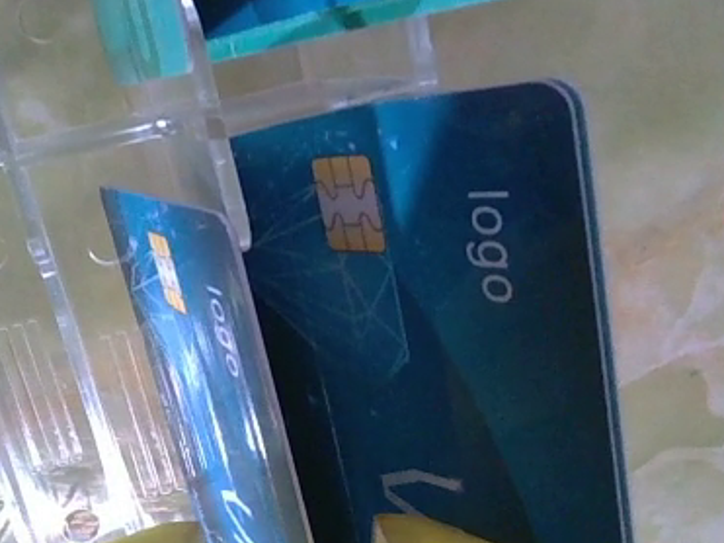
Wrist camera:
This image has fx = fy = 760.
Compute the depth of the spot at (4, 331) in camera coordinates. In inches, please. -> 6.5
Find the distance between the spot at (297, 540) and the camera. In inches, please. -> 3.8
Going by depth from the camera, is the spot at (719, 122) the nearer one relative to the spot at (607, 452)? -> No.
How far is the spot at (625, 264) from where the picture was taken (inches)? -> 7.9
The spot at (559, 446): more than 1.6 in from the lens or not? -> Yes.
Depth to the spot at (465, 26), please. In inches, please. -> 6.9
